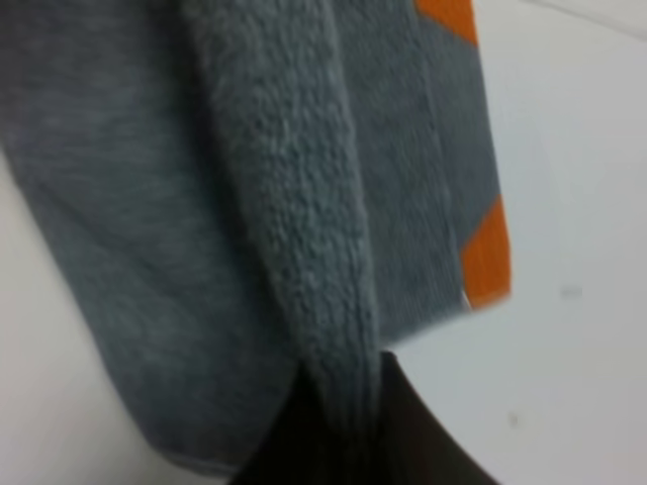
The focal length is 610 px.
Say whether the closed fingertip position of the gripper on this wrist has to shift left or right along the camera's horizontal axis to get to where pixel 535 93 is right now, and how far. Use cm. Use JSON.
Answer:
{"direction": "right", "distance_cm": 8.2}

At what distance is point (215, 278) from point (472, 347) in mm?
124

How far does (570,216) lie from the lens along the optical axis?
271 mm

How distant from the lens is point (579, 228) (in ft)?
0.898

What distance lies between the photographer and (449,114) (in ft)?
0.762

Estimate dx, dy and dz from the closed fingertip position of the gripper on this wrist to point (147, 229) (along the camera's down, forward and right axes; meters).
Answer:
(-0.035, 0.093, -0.064)

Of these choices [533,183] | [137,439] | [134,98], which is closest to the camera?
[137,439]

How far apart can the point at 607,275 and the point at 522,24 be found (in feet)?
0.395

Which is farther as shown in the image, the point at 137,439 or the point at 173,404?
the point at 173,404

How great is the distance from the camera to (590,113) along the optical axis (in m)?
0.259

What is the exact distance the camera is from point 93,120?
0.199 metres

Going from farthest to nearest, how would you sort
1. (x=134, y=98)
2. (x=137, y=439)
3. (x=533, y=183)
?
(x=533, y=183)
(x=134, y=98)
(x=137, y=439)

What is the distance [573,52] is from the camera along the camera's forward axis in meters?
0.249

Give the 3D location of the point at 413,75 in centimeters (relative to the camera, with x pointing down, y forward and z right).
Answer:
(-6.0, 22.2, 3.1)

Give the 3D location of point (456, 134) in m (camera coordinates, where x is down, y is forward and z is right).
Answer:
(-0.041, 0.235, 0.050)

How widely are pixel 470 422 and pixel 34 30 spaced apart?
0.779ft

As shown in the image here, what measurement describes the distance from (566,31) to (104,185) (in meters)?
0.184

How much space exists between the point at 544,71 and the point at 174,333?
0.176 m

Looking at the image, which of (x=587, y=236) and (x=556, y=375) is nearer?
(x=556, y=375)

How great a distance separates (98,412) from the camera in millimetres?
95

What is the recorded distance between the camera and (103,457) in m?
0.089

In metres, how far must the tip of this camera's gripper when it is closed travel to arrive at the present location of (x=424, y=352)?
0.159

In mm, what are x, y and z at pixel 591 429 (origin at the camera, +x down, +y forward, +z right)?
(28, 94, 40)

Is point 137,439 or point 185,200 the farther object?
point 185,200

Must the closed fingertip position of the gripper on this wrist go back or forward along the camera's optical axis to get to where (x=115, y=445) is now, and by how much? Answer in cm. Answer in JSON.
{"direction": "back", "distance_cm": 2.7}

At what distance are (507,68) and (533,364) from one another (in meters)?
0.135

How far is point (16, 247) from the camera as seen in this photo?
21.8 cm
